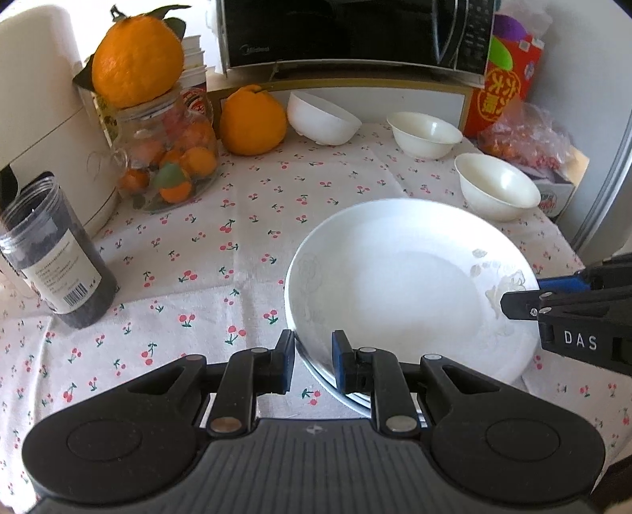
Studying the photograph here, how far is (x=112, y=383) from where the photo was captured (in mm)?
170

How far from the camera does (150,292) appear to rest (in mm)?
230

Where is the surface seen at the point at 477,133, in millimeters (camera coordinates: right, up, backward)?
(429, 333, -662)

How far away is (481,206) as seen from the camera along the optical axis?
29.1 cm

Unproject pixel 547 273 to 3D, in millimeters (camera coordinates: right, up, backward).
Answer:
(249, -15, -248)

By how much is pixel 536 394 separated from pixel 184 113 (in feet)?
1.409

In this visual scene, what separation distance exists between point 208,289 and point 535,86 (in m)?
0.990

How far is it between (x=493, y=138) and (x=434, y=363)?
71.9 centimetres

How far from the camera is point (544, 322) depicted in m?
0.114

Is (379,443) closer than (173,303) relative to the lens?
Yes

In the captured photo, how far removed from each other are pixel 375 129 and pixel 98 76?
415 mm

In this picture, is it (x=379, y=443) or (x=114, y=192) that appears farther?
(x=114, y=192)

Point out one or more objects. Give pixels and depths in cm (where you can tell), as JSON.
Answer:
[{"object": "cherry-print tablecloth", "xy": [220, 245], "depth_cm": 26.7}, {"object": "white plate", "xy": [408, 285], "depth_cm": 20.7}, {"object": "microwave", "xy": [355, 33], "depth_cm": 34.3}, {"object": "dark jar", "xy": [56, 256]}, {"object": "white appliance", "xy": [38, 97]}, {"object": "large orange", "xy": [138, 66], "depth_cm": 18.5}]

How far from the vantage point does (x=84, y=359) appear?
181 mm

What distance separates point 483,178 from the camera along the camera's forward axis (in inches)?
13.33

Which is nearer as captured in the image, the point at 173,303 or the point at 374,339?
the point at 374,339

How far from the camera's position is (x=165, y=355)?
191 mm

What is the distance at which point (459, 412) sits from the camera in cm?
5.9
